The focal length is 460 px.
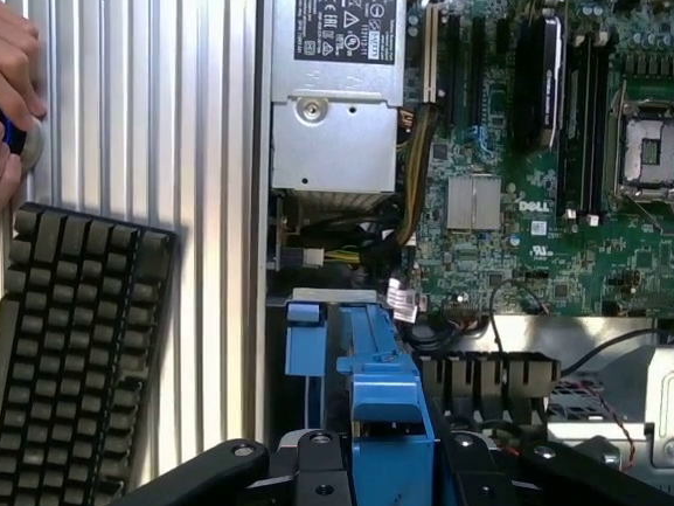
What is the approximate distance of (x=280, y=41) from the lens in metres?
0.230

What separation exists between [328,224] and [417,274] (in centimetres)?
11.6

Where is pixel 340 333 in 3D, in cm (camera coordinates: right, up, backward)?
(0.2, -4.5, -25.4)

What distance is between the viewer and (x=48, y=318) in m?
0.365

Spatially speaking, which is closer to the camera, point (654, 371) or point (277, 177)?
point (277, 177)

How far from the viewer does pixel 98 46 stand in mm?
395

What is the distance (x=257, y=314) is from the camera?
230 millimetres

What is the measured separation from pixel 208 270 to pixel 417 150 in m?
0.212

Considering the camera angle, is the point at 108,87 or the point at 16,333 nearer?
the point at 16,333

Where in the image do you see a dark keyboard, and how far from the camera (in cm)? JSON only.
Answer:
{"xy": [68, 354], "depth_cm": 36.5}

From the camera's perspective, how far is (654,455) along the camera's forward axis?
31.1cm

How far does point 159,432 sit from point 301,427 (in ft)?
0.641

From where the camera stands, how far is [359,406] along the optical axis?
0.118m

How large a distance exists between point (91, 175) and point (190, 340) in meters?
0.165

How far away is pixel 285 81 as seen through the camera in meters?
0.231

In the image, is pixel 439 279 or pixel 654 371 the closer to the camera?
pixel 654 371

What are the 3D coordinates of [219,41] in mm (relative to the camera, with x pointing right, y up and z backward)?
(-101, 181, -398)

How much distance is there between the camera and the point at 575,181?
14.34 inches
